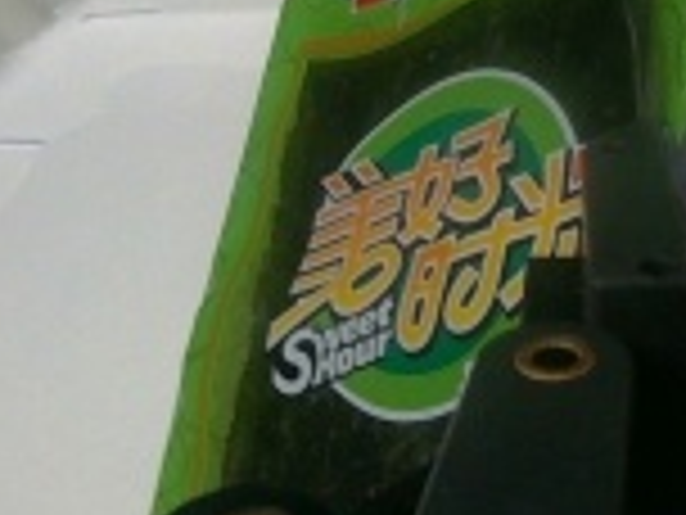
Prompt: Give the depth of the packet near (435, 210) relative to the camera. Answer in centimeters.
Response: 12.7 centimeters

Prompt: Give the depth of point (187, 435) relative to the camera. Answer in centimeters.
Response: 16.9 centimeters

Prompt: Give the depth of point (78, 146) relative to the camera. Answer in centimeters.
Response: 29.0 centimeters

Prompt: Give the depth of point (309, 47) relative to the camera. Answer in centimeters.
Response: 17.8 centimeters

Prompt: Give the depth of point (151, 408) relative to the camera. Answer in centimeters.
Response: 21.2 centimeters

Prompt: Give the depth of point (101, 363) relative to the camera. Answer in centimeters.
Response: 22.8 centimeters

